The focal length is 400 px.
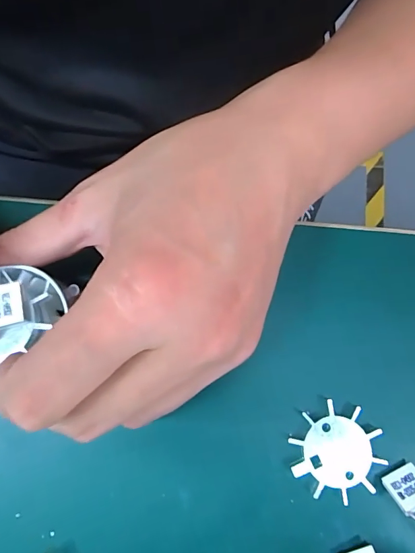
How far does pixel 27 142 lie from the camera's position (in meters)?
0.342

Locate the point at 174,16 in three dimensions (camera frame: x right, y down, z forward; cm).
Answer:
(-2.0, -15.5, 23.9)

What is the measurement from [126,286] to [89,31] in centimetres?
21.1

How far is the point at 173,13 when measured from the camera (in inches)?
9.35

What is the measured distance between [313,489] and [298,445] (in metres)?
0.019

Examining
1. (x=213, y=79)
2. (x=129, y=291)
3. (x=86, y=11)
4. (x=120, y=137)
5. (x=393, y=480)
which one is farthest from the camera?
(x=120, y=137)

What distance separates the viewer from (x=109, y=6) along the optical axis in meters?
0.236

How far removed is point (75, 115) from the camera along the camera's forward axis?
310 mm

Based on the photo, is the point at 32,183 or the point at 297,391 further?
the point at 32,183

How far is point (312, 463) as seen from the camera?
173 millimetres

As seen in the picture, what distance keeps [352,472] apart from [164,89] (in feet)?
0.842

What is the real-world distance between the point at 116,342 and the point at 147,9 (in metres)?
0.216

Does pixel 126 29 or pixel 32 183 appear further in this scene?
pixel 32 183

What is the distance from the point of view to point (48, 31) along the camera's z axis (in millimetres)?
248

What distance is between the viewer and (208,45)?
25.4cm

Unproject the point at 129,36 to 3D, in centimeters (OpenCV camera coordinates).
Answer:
(-4.9, -15.1, 25.2)

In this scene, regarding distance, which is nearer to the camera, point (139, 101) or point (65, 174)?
point (139, 101)

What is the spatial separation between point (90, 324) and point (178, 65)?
217 millimetres

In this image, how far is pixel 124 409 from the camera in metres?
0.127

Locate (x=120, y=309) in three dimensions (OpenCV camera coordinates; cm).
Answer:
(-2.4, 0.9, 11.1)

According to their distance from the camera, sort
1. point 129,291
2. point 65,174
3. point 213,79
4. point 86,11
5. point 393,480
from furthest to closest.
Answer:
point 65,174 > point 213,79 > point 86,11 > point 393,480 > point 129,291

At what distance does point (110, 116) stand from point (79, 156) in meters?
0.058

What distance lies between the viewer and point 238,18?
23.8 cm
